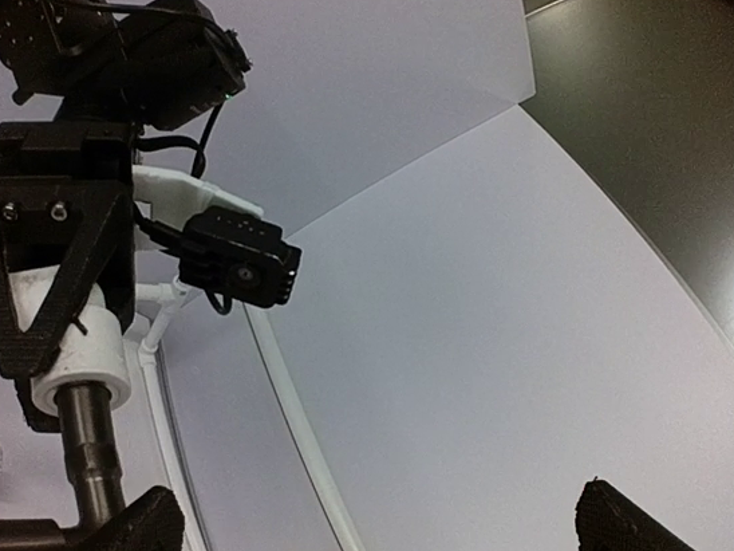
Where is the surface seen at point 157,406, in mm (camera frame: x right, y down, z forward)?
(-390, 242, 775)

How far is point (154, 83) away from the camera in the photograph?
0.704 ft

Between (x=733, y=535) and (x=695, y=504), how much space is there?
0.279 feet

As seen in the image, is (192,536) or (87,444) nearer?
(87,444)

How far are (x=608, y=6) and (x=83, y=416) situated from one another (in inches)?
54.79

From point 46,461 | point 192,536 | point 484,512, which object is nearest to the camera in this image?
point 46,461

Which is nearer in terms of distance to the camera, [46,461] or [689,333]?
[46,461]

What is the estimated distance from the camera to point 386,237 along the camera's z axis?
881 mm

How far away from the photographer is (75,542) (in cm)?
10.1

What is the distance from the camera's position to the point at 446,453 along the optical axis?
0.663 meters

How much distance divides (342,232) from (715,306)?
0.710 meters

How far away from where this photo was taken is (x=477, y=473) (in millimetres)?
634

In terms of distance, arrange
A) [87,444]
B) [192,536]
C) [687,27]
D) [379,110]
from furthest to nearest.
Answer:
[687,27] > [379,110] > [192,536] > [87,444]

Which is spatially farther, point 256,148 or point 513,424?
point 256,148

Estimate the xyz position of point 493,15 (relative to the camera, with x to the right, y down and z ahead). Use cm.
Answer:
(22.4, -46.8, 71.9)

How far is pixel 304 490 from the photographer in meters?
0.710

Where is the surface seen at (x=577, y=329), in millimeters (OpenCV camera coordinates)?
(334, 85, 677)

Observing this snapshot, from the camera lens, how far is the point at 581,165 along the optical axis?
2.661 ft

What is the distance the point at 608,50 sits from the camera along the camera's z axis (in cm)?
92.3

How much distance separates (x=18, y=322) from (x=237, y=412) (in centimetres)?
74.9

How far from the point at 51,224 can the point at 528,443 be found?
25.93 inches

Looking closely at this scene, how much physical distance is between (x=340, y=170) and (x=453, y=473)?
58.5 centimetres

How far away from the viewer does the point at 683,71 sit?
0.822 meters
